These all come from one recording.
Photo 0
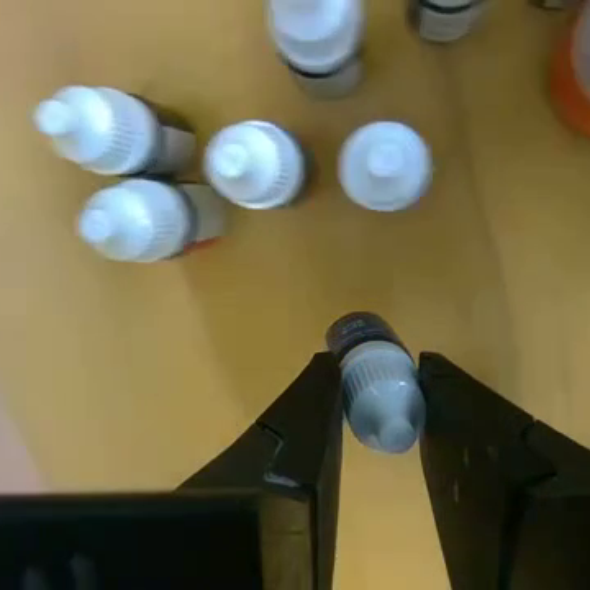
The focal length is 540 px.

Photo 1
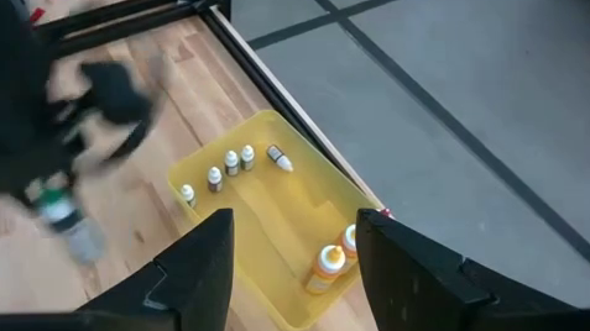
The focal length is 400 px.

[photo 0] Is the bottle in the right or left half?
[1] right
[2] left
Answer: [2] left
